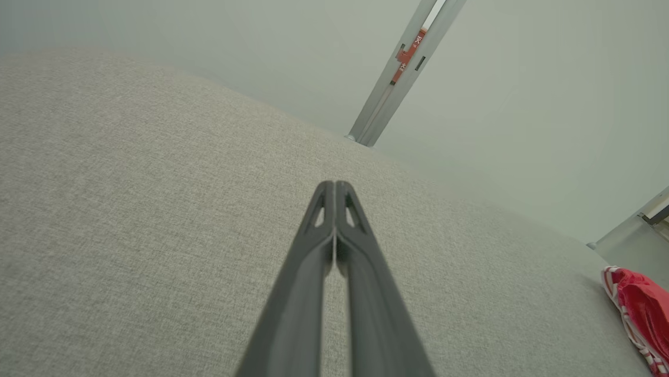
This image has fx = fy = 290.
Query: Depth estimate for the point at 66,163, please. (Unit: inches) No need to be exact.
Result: 8
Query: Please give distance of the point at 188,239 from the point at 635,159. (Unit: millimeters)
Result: 1185
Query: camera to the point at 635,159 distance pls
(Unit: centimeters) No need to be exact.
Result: 84
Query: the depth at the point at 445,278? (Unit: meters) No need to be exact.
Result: 0.30
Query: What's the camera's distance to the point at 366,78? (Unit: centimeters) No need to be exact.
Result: 71
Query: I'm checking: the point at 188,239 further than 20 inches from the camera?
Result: no
